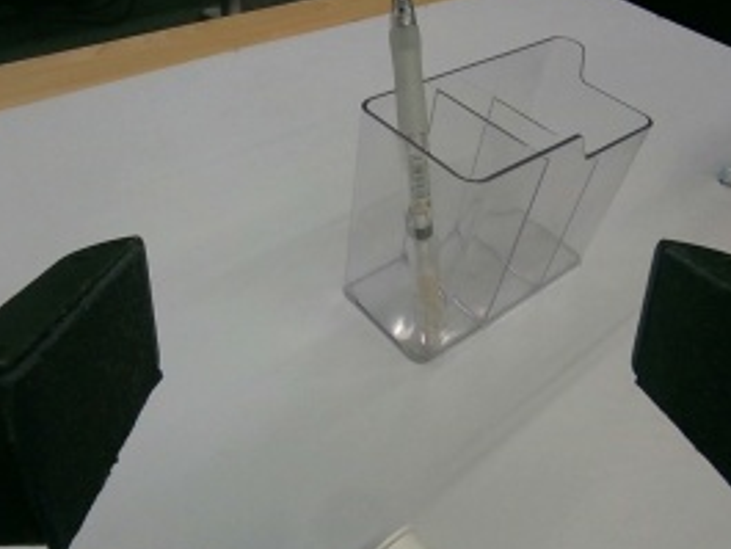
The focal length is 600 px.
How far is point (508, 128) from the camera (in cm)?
27.7
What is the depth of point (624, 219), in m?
0.36
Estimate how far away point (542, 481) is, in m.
0.24
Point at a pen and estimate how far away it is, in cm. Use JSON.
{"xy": [404, 20], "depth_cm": 21.8}
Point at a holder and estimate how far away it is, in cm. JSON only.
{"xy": [536, 186], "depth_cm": 22.7}
